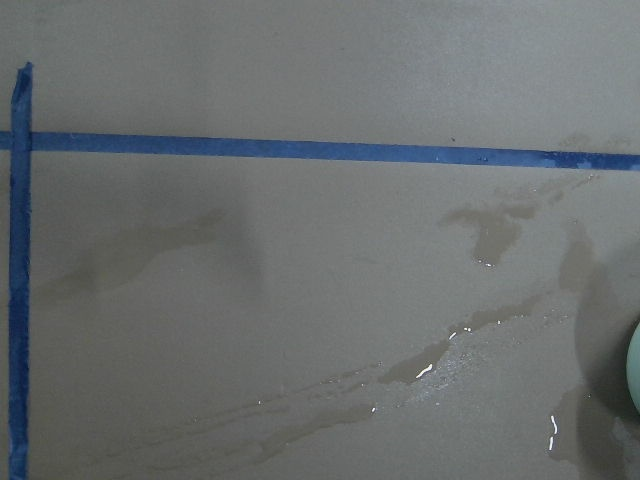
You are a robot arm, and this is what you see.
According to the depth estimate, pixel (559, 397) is 0.29 metres from the camera.
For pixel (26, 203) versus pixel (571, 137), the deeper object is pixel (571, 137).
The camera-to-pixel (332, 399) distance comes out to 0.27 metres.
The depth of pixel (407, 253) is 0.27 metres.
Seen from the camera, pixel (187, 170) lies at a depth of 0.26 metres.
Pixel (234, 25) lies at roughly 0.26 metres from the camera.
